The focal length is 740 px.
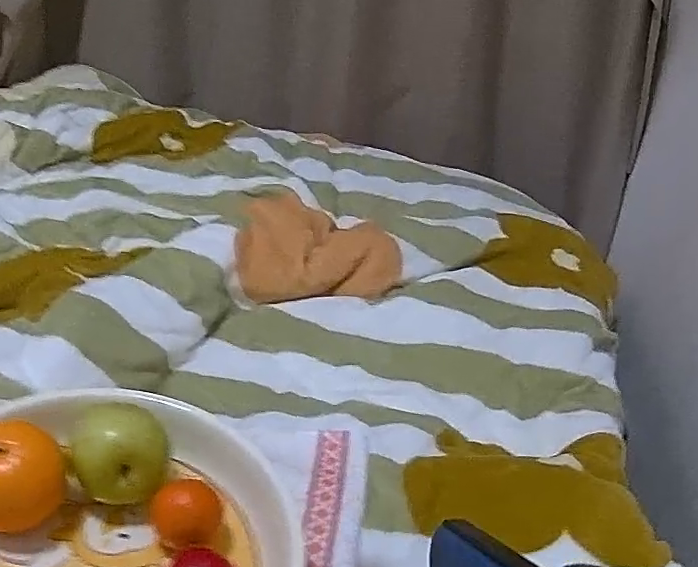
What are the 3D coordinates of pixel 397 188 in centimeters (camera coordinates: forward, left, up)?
(121.6, -8.1, 15.5)

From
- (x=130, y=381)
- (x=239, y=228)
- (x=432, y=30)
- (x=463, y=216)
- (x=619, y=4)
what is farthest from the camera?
(x=432, y=30)

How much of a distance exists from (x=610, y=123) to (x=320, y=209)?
60.4 centimetres

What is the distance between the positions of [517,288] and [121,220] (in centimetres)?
53.6

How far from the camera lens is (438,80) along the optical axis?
141.2 cm

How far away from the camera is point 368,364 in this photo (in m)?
0.827

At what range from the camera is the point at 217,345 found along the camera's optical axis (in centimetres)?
82.5

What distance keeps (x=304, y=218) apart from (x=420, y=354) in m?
0.266

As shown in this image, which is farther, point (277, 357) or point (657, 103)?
point (657, 103)

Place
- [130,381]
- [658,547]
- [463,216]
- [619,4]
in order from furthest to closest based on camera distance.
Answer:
[619,4] > [463,216] > [130,381] > [658,547]

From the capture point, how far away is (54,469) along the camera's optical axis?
1.091ft

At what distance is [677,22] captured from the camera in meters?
1.126

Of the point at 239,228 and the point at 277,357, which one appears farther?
the point at 239,228

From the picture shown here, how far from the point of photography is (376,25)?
1.360 meters

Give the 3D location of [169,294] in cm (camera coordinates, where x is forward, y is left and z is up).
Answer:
(80.9, 19.7, -1.1)

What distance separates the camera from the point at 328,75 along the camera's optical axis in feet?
4.639

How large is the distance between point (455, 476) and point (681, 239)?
0.673m

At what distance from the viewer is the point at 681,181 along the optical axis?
1.081 meters

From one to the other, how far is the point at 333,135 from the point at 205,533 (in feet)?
3.937

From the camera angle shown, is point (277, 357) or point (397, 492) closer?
point (397, 492)

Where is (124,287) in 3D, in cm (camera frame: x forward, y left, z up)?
(78.5, 24.2, -0.3)

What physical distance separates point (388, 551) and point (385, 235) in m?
0.532

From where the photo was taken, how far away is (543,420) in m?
0.776
